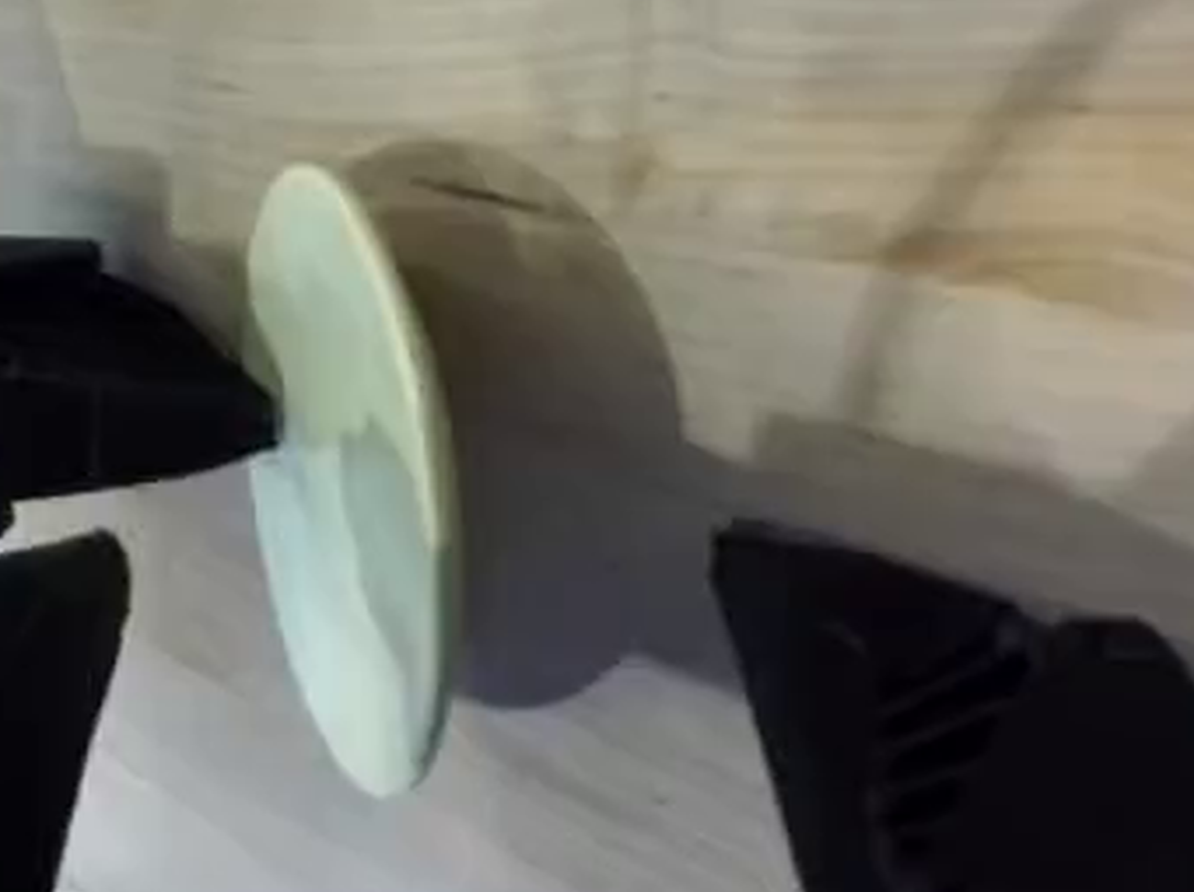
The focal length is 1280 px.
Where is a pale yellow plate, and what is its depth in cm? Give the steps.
Pixel: (351, 484)
Edges: (318, 171), (387, 793)
Apparent size = sqrt((387 - 318)^2 + (793 - 171)^2) = 626 px
True size ≈ 10.8 cm
Distance from the camera = focal length * true size / apparent size = 1280 * 10.8 / 626 = 22.1 cm
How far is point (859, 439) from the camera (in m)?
0.20
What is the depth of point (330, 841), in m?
0.31
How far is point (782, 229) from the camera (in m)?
0.20
